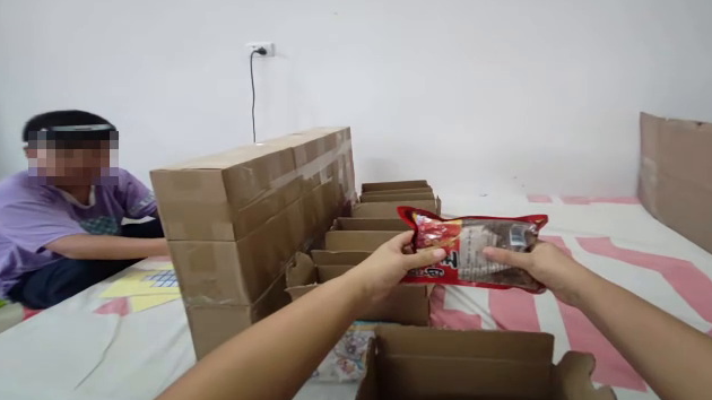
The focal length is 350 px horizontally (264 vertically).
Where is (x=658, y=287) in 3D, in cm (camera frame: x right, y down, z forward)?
(64.6, 24.4, 73.0)

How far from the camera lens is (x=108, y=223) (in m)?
1.43

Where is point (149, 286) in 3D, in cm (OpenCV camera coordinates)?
(-49.7, 26.5, 102.5)

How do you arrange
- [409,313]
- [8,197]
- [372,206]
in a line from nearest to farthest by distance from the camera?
[409,313]
[372,206]
[8,197]

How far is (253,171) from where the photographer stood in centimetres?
58.3

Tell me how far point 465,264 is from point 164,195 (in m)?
0.44

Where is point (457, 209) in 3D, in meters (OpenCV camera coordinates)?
(0.375, 0.043, 1.283)

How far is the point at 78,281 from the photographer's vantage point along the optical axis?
3.546ft

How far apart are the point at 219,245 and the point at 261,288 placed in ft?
0.43

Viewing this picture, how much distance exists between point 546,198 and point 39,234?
1.64 metres

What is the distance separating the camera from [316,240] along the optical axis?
86.8cm

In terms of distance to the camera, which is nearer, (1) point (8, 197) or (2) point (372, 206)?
(2) point (372, 206)

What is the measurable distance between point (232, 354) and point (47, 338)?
0.72m

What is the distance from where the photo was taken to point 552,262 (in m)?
0.40

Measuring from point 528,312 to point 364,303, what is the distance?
44.8cm

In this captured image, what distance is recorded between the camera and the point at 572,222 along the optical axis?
114.0 cm

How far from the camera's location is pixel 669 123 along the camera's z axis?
2.824 feet

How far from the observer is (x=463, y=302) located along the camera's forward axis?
75.8cm

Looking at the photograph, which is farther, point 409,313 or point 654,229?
point 654,229

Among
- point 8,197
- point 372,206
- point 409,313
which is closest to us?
point 409,313

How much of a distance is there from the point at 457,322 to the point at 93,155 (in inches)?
50.71

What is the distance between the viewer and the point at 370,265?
1.435 ft

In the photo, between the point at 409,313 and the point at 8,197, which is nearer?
the point at 409,313
